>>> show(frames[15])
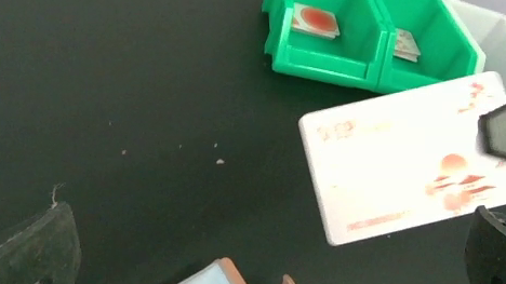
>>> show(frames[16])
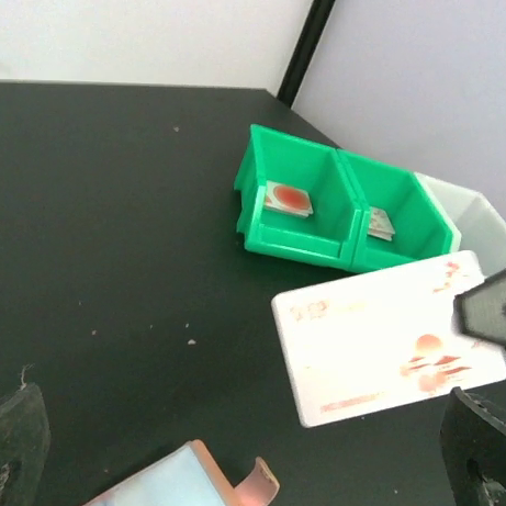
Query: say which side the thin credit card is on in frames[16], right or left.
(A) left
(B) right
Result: (B) right
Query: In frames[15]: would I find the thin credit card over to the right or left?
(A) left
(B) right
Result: (B) right
